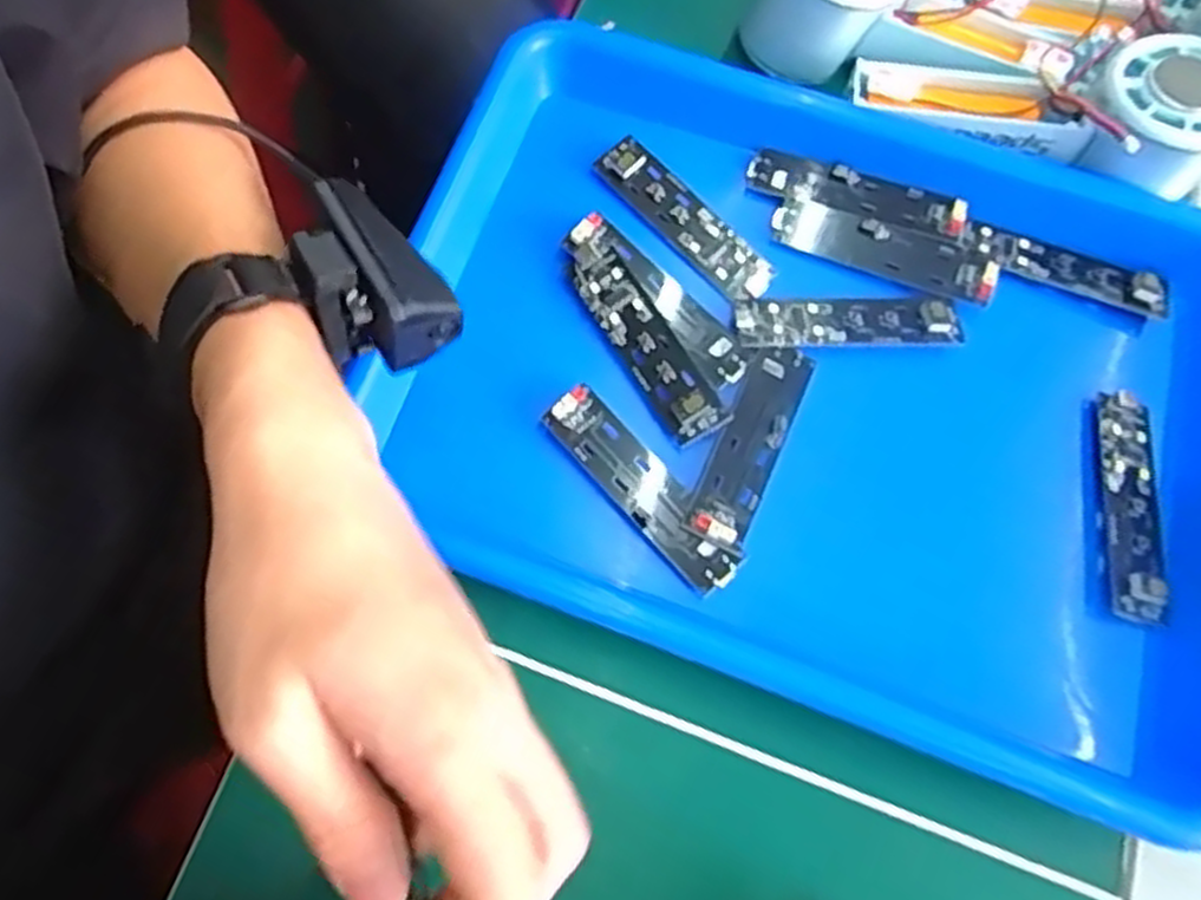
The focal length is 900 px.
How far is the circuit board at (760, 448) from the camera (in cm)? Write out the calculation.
Edge pixels: (790, 348), (711, 540)
Real span ≈ 8.1 cm
Span in the image = √((790 − 711)² + (540 − 348)²) = 208 px
Distance = focal length × real span ÷ span in the image = 900 × 8.1 ÷ 208 = 35.0 cm
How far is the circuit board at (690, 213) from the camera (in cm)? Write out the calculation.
Edge pixels: (608, 150), (763, 295)
Real span ≈ 9.3 cm
Span in the image = √((763 − 608)² + (295 − 150)²) = 212 px
Distance = focal length × real span ÷ span in the image = 900 × 9.3 ÷ 212 = 39.5 cm
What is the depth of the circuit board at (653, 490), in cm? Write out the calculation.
Edge pixels: (558, 398), (729, 581)
Real span ≈ 9.6 cm
Span in the image = √((729 − 558)² + (581 − 398)²) = 250 px
Distance = focal length × real span ÷ span in the image = 900 × 9.6 ÷ 250 = 34.6 cm
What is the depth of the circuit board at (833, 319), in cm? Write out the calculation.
Edge pixels: (732, 323), (958, 320)
Real span ≈ 9.3 cm
Span in the image = √((958 − 732)² + (323 − 320)²) = 226 px
Distance = focal length × real span ÷ span in the image = 900 × 9.3 ÷ 226 = 37.0 cm
